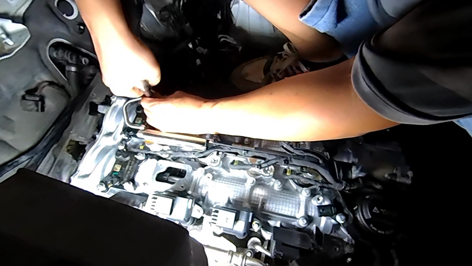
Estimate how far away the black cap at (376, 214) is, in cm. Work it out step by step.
Edge pixels: (354, 214), (399, 214)
Real size ~ 6.0 cm
Apparent size = 399 - 354 = 45 px
Focal length ~ 230 px
Distance = focal length * real size / apparent size = 230 * 6.0 / 45 = 30.7 cm
